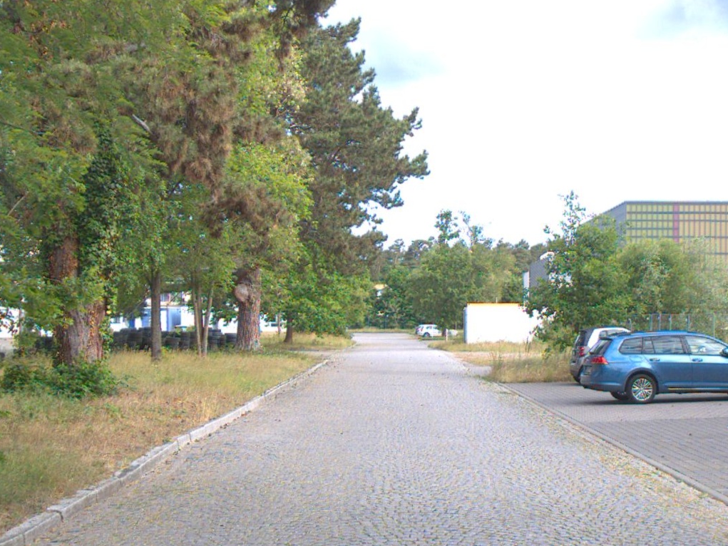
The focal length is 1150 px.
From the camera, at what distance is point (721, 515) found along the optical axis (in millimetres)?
10029

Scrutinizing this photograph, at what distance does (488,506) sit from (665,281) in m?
64.6

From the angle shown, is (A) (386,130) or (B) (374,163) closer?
(B) (374,163)

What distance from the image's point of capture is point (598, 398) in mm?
26173

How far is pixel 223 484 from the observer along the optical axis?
11.7m

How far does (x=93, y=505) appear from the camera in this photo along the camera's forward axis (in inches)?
416

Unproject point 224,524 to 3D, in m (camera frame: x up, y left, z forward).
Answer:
(-1.95, 1.13, 9.29)

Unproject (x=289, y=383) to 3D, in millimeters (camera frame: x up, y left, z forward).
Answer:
(-2939, 2056, 31900)

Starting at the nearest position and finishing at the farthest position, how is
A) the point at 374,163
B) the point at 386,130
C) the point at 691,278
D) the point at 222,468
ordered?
1. the point at 222,468
2. the point at 374,163
3. the point at 386,130
4. the point at 691,278

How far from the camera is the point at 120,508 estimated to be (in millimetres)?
10359

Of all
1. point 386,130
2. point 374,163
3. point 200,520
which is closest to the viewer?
point 200,520

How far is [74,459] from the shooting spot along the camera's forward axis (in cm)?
1183

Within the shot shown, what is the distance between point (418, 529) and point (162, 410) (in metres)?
10.1

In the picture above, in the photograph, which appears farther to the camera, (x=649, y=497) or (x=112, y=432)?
(x=112, y=432)

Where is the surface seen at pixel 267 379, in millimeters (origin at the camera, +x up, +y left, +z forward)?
(-2648, 2491, 29869)

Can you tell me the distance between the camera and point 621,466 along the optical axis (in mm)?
13352

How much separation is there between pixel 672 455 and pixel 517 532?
692 centimetres

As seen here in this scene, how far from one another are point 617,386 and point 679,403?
55.9 inches

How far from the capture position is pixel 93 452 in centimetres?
1326

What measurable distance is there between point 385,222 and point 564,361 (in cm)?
1572

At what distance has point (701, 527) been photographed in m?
9.24

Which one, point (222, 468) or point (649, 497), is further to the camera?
point (222, 468)

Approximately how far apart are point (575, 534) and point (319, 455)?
227 inches
